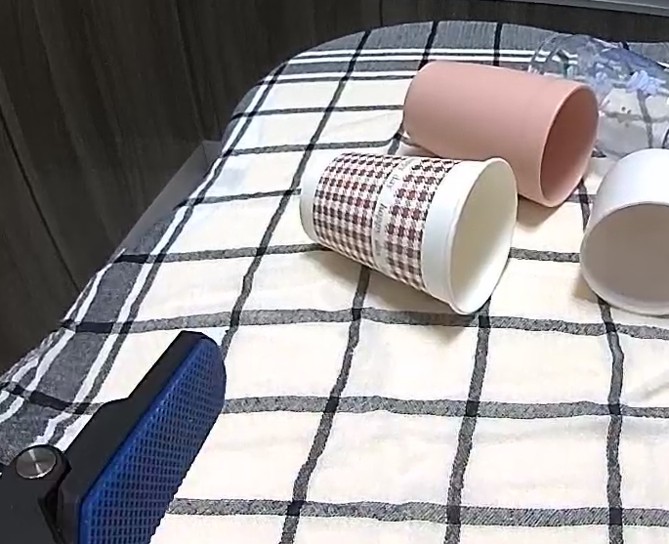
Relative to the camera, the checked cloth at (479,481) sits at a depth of 0.217 meters.
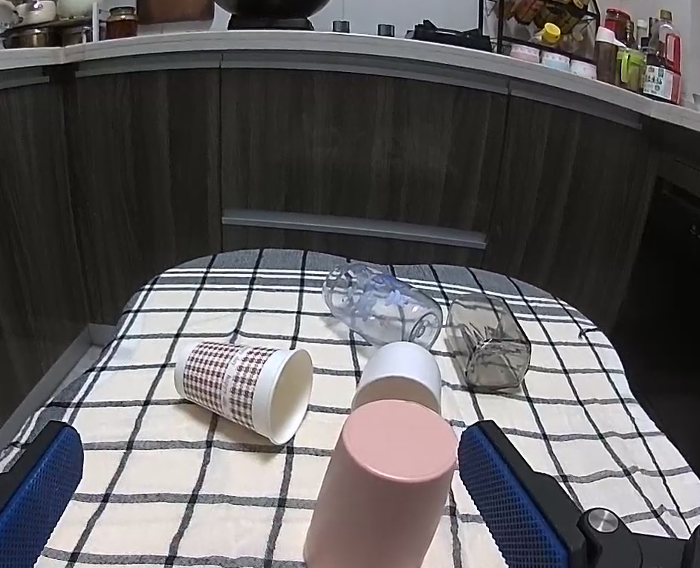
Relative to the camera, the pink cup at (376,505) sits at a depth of 0.184 meters.
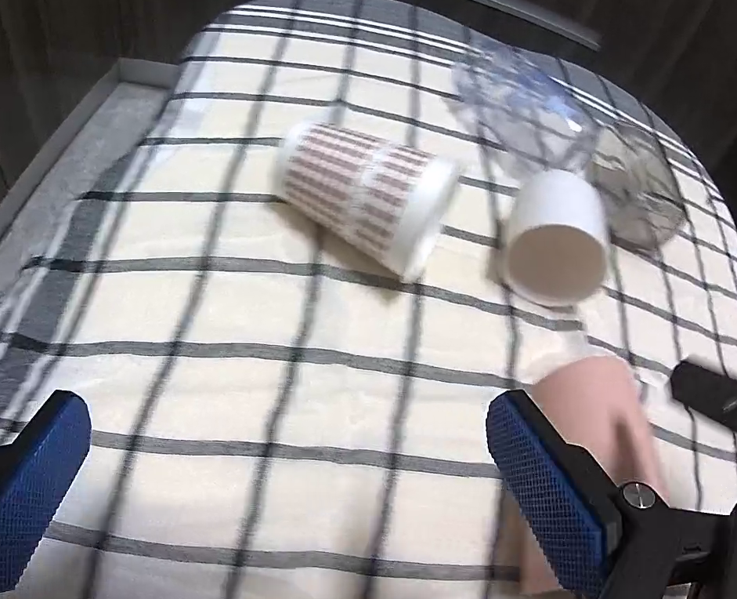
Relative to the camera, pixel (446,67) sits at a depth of 0.415 meters.
